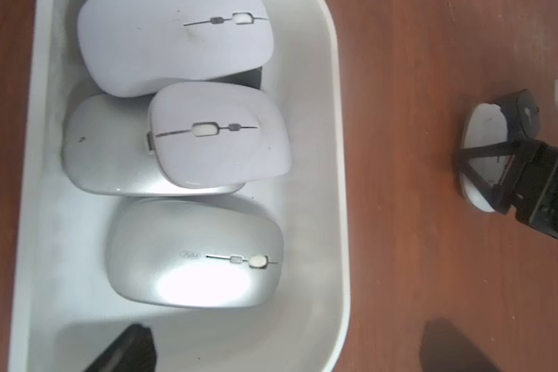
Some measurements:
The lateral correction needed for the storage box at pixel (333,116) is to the right.
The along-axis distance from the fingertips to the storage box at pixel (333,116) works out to 14 cm.
